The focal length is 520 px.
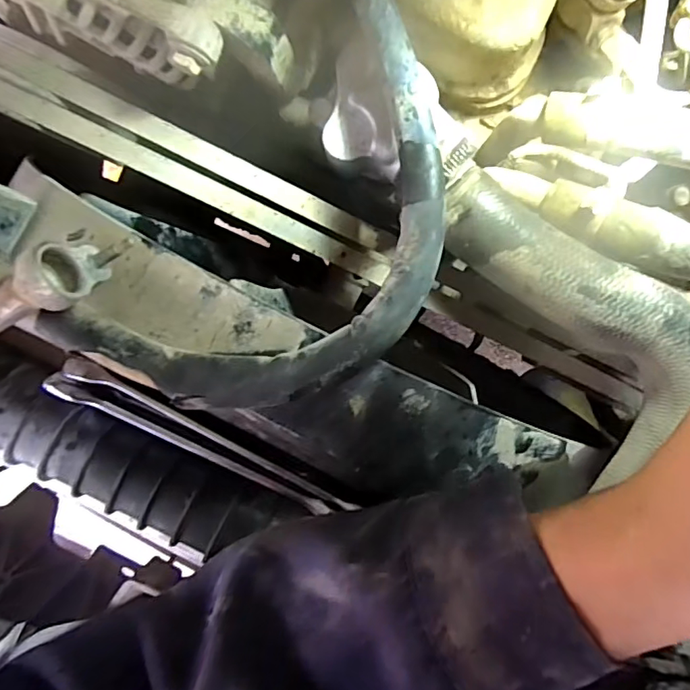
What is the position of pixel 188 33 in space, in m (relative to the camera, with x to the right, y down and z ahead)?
(-0.069, -0.138, 0.218)

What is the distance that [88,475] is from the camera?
26.7 cm

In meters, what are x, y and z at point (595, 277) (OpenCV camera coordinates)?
(0.116, -0.032, 0.229)

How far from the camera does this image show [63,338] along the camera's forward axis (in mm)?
222

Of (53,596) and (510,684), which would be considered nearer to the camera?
(510,684)

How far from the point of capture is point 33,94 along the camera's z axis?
25.2 cm

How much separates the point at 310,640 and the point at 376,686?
0.091 feet

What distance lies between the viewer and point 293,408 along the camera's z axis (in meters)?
0.235

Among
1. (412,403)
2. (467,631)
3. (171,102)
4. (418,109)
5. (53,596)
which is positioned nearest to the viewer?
(467,631)

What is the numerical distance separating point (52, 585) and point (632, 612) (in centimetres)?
42.8

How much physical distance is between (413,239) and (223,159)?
11.7 centimetres

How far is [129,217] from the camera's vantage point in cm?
33.9

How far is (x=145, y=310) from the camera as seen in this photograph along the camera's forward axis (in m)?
0.240

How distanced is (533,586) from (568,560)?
1.3 cm

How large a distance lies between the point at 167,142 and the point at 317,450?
0.169 m

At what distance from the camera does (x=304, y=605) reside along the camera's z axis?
0.209 m

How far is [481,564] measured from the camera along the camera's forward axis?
0.573 feet

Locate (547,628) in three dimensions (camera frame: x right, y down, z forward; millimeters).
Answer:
(61, 82, 165)

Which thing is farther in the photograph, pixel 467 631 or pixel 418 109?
pixel 418 109

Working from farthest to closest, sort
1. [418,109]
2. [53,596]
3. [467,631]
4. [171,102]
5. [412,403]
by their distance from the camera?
[53,596] > [171,102] > [412,403] > [418,109] > [467,631]

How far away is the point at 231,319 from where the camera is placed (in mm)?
231

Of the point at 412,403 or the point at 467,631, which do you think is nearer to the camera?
the point at 467,631

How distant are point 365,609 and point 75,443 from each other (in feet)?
0.523
